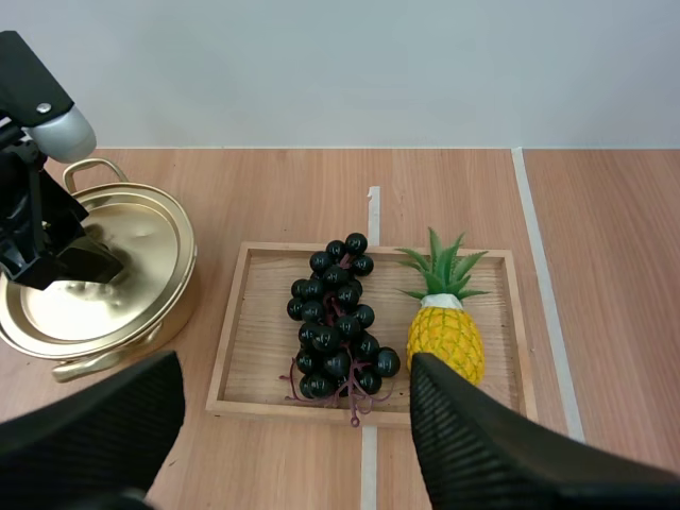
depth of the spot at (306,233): 0.439m
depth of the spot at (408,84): 0.414m
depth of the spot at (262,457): 0.334m
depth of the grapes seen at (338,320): 0.328m
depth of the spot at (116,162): 0.507m
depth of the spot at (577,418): 0.334m
